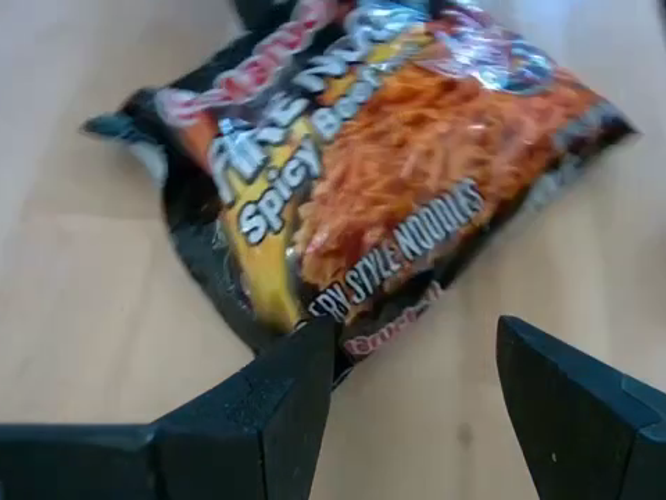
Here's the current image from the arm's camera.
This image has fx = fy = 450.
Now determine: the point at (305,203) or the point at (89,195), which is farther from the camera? The point at (89,195)
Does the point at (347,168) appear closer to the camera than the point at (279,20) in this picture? Yes
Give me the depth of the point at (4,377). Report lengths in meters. 0.130 m
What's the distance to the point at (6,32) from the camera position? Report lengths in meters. 0.182 m
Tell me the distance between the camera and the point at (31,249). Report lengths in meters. 0.145 m
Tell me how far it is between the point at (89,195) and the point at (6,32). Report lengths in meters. 0.084 m
